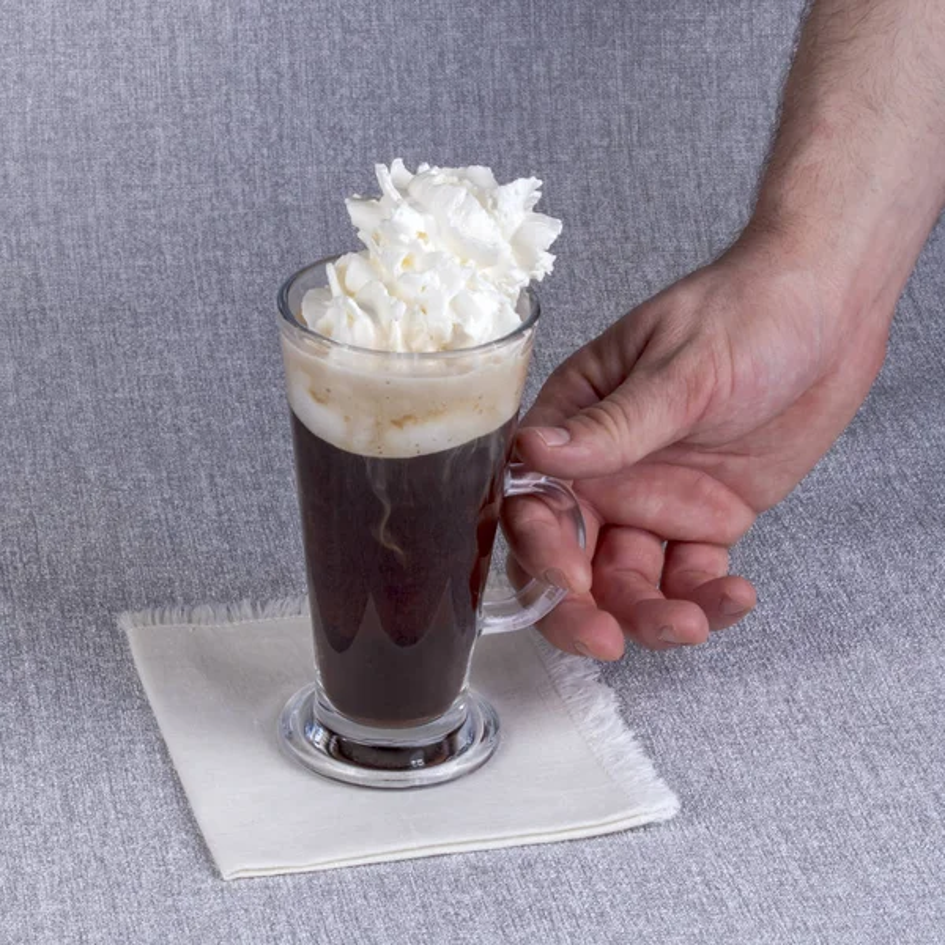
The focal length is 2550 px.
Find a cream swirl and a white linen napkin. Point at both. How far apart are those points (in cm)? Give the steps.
Cream swirl: at (435, 260), depth: about 71.3 cm
White linen napkin: at (375, 826), depth: about 75.2 cm
Gap in the image plane: about 16.5 cm
Depth gap = 75.2 - 71.3 = 3.9 cm
Distance = sqrt(gap in the image plane^2 + depth gap^2) = sqrt(16.5^2 + 3.9^2) = 17.0 cm
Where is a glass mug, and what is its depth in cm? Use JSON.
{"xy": [402, 542], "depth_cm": 74.3}
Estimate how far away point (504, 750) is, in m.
0.793
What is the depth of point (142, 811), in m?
0.759
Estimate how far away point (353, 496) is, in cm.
73.7
